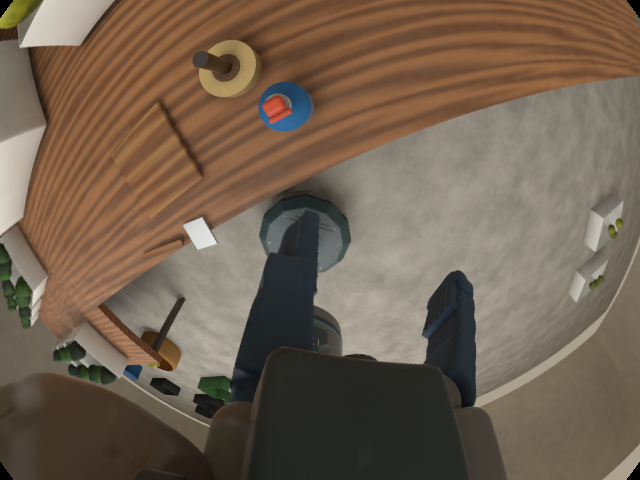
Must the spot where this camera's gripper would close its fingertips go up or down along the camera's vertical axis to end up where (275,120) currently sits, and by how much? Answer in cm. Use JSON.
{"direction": "up", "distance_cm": 15.8}

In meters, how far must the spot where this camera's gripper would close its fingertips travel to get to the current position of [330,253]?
1.19

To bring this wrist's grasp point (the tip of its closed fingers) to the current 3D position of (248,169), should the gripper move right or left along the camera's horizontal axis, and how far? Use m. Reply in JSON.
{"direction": "left", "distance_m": 0.176}

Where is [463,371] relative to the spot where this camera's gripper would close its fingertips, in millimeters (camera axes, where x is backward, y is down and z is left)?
(81, 54, -60)

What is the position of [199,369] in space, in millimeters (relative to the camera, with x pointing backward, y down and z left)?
(-2664, 1831, 1704)

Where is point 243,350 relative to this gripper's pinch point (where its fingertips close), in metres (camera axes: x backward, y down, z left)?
(0.097, 0.032, 0.015)

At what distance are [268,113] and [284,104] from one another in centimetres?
2.4

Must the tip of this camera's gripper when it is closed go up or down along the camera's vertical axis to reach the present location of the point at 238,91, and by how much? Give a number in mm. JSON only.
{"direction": "up", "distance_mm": 316}

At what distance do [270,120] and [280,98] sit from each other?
34 millimetres

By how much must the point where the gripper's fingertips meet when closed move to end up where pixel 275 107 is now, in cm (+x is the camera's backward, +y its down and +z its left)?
(-11.7, -16.9, 5.3)

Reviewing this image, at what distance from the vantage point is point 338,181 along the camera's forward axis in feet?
4.33

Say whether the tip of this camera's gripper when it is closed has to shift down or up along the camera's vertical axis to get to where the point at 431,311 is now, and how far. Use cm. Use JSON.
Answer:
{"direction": "down", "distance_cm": 4.8}

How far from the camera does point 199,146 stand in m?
0.52

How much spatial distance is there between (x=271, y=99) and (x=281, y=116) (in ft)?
0.09

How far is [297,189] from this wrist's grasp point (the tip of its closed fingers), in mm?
1240

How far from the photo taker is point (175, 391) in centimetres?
310.9

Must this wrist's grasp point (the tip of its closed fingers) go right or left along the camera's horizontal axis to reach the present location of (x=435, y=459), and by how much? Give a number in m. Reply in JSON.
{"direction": "right", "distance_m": 0.020}

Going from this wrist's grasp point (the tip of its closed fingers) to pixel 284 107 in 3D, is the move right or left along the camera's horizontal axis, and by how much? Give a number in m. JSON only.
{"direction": "left", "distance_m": 0.042}

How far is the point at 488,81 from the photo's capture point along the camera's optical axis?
0.40 meters

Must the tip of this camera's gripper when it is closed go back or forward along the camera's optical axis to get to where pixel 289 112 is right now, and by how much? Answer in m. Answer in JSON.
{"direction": "forward", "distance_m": 0.128}
